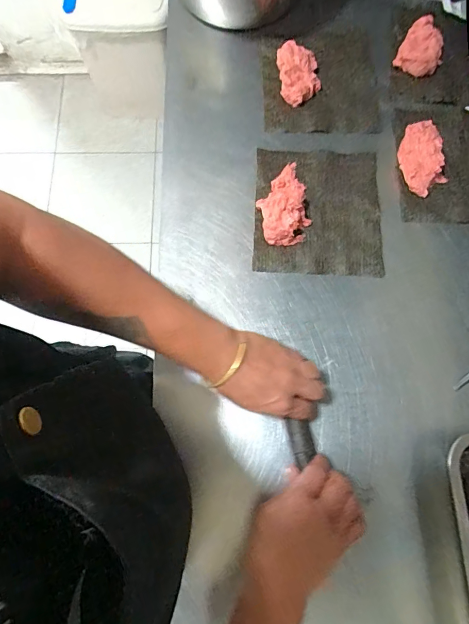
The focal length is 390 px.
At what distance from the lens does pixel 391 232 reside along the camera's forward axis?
562 mm

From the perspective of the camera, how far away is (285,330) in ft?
1.72

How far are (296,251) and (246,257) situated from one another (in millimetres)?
72

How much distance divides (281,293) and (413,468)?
0.27m

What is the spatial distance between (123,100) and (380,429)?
1.51 m

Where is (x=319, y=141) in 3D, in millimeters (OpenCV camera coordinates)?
(132, -263, 606)

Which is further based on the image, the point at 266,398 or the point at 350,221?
the point at 350,221

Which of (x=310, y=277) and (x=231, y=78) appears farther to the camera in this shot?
(x=231, y=78)

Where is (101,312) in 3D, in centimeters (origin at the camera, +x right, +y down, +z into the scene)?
(-11.9, 0.0, 35.2)

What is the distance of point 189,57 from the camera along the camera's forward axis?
0.65 metres

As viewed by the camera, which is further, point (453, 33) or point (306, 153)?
point (453, 33)

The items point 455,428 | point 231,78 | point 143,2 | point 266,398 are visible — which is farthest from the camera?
point 143,2

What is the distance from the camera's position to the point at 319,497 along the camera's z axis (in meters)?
0.40

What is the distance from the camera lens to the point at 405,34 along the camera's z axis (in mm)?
652

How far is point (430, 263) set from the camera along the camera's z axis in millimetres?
549

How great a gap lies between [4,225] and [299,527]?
0.38 meters

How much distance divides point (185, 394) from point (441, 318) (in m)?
0.38

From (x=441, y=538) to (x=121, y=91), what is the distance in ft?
5.30

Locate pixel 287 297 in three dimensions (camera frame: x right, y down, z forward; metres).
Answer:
(0.073, -0.020, 0.539)

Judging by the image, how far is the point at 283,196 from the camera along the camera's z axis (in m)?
0.55

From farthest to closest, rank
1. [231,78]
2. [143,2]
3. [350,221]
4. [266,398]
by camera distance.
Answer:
[143,2] → [231,78] → [350,221] → [266,398]

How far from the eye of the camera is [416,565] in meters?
0.44

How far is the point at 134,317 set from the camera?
1.202 feet
